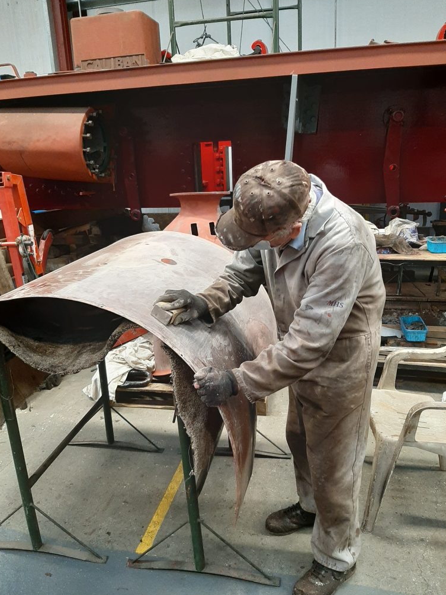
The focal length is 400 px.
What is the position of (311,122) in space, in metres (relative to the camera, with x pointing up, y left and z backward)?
(1.52, -0.77, -3.51)

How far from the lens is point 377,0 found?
265 inches

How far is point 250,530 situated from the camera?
2301 mm

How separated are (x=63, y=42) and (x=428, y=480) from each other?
28.4 ft

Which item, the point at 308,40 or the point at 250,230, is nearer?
the point at 250,230

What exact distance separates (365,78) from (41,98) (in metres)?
2.82

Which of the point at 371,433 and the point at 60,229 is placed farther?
the point at 60,229

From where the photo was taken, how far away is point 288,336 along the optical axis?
141 cm

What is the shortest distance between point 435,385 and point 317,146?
7.95 feet

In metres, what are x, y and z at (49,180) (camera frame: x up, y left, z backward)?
(1.23, 1.83, -4.25)

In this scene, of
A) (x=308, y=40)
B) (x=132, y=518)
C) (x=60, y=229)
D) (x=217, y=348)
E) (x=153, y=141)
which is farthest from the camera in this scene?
(x=308, y=40)

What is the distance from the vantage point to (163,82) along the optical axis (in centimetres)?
307

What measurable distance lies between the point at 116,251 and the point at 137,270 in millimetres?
342

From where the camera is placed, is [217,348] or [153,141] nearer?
[217,348]

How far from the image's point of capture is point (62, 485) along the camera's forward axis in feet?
8.83

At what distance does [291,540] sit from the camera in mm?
2224

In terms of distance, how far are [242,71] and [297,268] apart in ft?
6.94

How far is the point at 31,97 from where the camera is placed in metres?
3.48

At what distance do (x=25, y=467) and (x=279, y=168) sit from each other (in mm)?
1925

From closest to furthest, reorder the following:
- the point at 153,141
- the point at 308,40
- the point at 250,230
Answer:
the point at 250,230
the point at 153,141
the point at 308,40

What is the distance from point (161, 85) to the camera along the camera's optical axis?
10.1ft

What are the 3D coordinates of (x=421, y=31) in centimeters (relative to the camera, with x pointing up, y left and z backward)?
(441, -329, -670)

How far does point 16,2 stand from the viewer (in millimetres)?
7397
